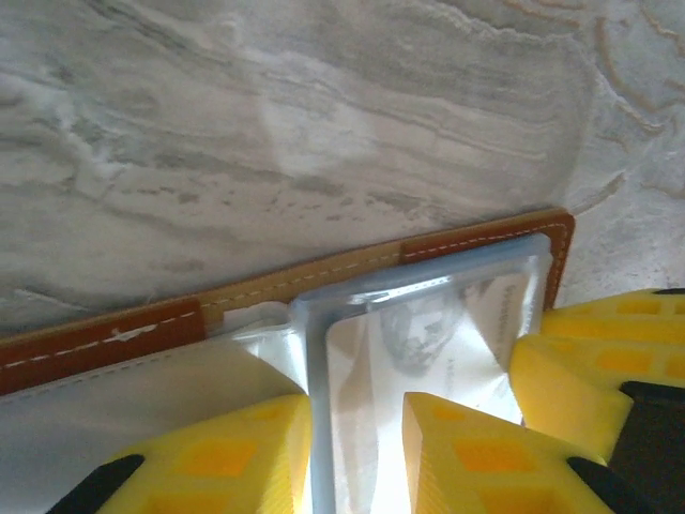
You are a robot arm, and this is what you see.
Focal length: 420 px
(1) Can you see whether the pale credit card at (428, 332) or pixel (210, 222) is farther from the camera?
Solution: the pale credit card at (428, 332)
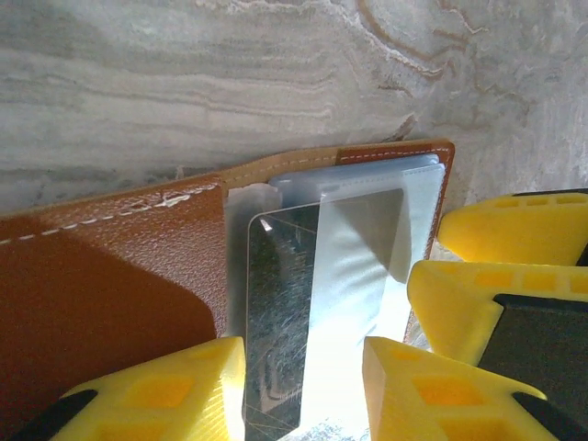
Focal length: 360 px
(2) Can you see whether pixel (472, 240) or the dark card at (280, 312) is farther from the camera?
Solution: pixel (472, 240)
